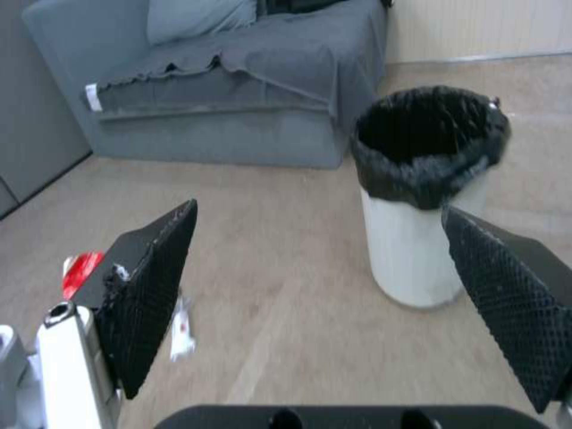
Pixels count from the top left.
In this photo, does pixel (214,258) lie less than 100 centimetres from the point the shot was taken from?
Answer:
Yep.
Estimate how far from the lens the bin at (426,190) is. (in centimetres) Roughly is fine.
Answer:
40 centimetres.
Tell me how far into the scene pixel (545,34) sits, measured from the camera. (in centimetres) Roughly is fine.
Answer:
111 centimetres.
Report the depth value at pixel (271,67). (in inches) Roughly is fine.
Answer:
34 inches.
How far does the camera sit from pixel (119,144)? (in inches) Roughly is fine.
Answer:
56 inches.
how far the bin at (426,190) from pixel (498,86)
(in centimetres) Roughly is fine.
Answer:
93 centimetres.
